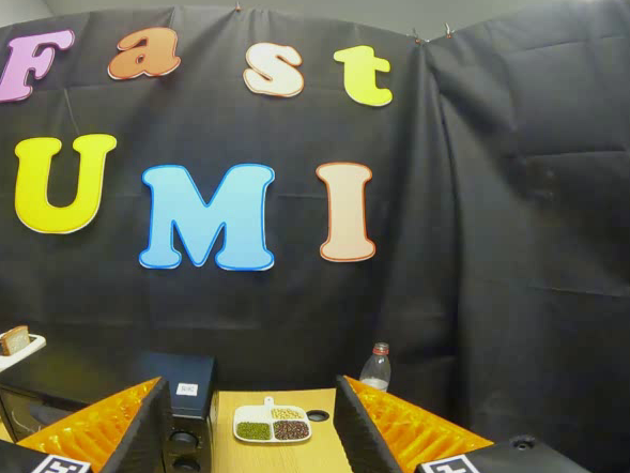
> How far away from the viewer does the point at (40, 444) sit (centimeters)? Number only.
5.8
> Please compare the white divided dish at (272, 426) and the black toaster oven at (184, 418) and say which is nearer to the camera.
black toaster oven
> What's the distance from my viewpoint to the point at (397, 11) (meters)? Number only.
1.194
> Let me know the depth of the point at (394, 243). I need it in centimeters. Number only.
100.1
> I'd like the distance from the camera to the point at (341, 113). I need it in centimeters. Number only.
100.1
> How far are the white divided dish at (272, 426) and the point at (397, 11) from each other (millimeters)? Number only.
1766
